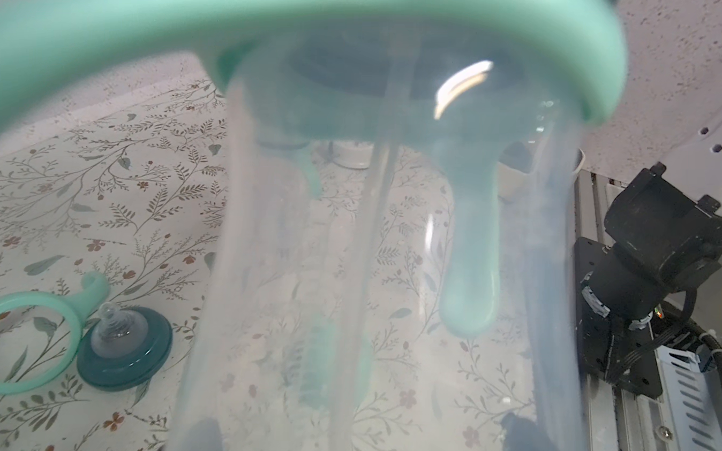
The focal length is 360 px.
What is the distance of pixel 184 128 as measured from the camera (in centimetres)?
57.7

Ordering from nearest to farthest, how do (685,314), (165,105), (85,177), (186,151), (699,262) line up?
1. (699,262)
2. (685,314)
3. (85,177)
4. (186,151)
5. (165,105)

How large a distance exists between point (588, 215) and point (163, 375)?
0.550 metres

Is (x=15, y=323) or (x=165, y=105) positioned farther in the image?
(x=165, y=105)

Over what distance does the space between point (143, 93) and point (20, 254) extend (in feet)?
1.301

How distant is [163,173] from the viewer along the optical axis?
48.9cm

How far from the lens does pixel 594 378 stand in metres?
0.335

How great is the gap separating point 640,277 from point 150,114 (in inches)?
27.38

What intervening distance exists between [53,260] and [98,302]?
0.080 m

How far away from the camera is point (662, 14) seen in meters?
0.479

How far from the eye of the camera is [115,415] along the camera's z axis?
0.272 metres

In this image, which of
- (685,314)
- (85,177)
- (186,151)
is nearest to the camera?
(685,314)

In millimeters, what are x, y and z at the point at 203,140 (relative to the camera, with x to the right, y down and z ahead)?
(-239, -121, 555)

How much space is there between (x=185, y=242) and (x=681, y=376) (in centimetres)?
52.6

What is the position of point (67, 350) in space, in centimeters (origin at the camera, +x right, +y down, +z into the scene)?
(-23.4, 9.4, 29.4)

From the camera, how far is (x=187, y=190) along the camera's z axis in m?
0.468

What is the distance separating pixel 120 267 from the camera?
1.218 ft

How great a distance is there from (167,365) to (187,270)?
0.331 ft

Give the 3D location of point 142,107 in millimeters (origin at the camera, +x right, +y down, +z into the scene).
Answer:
(-361, -182, 607)

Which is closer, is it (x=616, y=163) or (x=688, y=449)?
(x=688, y=449)

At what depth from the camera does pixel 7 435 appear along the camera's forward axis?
0.841ft

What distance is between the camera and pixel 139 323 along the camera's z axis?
0.301m
